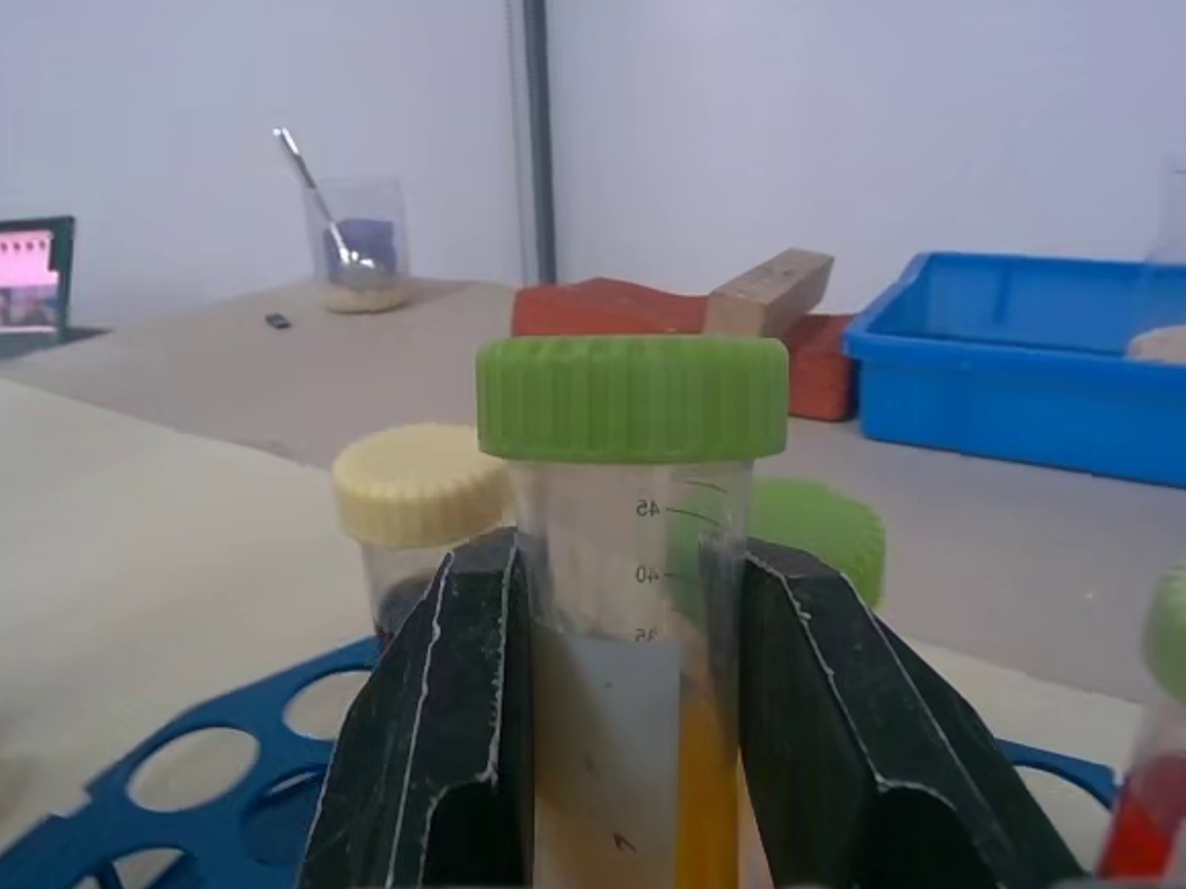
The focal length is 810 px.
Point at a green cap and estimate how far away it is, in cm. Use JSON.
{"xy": [560, 398], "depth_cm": 7.4}
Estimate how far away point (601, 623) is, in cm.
7.8
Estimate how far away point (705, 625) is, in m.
0.08
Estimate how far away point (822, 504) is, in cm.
13.4
